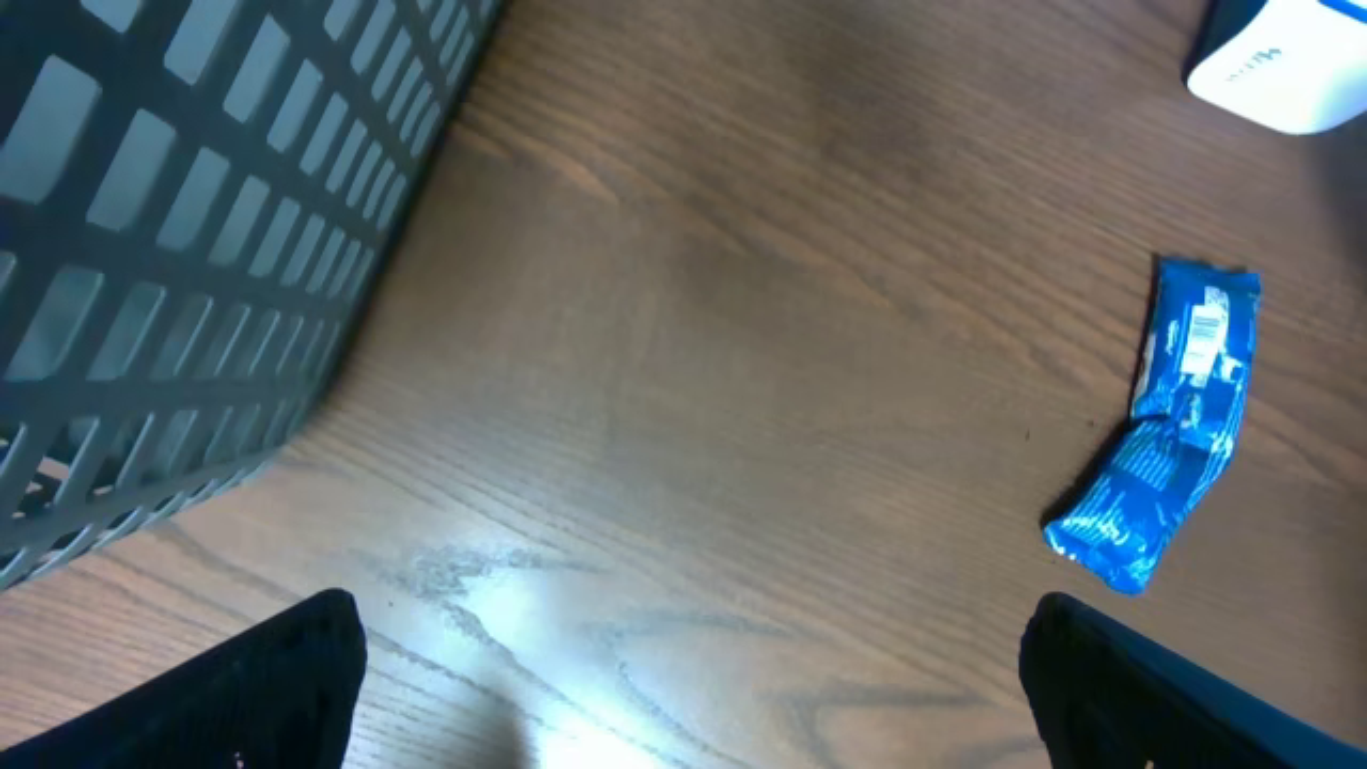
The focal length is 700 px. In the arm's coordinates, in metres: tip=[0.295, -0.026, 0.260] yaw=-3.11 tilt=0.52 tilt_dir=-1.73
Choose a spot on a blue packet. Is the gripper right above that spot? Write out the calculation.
Blue packet: pixel (1165, 466)
Where the gripper would land: (629, 475)
Offset right in the picture ≈ 0.283 m
Offset up in the picture ≈ 0.007 m
Picture right, in the arm's axes = (cos(yaw), sin(yaw)) = (cos(-3.11), sin(-3.11)) = (-1.000, -0.032)
Picture up, in the arm's axes = (-sin(yaw), cos(yaw)) = (0.032, -1.000)
Move = offset right · picture right + offset up · picture up = 0.283 · (-1.000, -0.032) + 0.007 · (0.032, -1.000) = (-0.283, -0.016) m
Goal = tip + move = (0.295, -0.026) + (-0.283, -0.016) = (0.012, -0.042) m
Distance to move = √((-0.283)² + (-0.016)²) = 0.283 m
Lined up (within 0.02 m)? 0.283 ≥ 0.02, so no
